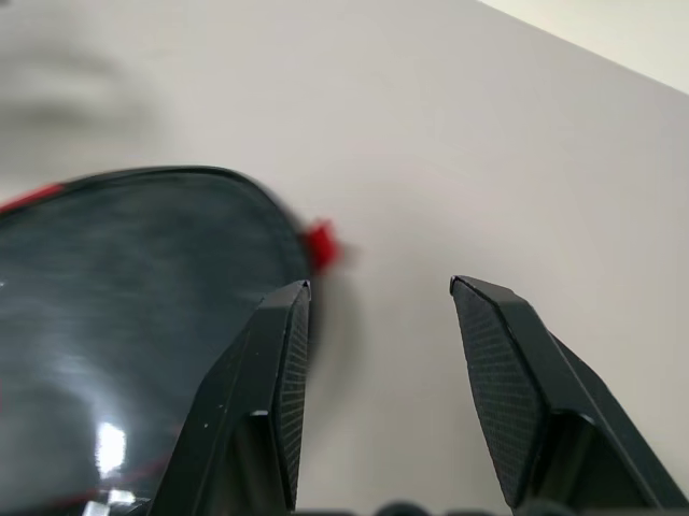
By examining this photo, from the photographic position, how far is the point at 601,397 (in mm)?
64

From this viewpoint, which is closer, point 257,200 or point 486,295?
point 486,295

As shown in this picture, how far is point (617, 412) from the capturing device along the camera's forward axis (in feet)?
0.207

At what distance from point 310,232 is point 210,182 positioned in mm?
71

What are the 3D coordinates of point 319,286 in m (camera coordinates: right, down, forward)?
(-0.010, 0.015, 0.224)

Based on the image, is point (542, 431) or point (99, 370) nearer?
point (542, 431)

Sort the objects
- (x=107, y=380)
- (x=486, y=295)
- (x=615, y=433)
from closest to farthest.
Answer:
(x=615, y=433), (x=486, y=295), (x=107, y=380)

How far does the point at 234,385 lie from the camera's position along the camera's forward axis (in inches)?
2.55

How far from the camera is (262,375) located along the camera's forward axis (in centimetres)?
6.6

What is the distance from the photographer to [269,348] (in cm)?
7.1

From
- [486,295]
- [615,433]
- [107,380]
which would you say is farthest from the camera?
[107,380]

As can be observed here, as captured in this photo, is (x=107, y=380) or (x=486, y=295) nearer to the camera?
(x=486, y=295)

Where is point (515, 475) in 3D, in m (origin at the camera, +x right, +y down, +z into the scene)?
(0.029, 0.036, 0.070)

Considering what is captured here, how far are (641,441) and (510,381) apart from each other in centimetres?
1.9

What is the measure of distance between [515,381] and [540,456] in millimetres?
11

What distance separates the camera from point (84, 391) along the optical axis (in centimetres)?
18.8

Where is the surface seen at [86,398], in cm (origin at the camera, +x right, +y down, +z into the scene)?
(-11.2, 6.3, 18.7)

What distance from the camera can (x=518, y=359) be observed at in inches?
2.68

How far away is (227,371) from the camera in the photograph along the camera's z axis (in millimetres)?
69

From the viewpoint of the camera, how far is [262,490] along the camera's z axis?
0.065m

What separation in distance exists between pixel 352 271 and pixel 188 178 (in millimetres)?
117

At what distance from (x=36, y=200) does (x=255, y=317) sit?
23.5cm
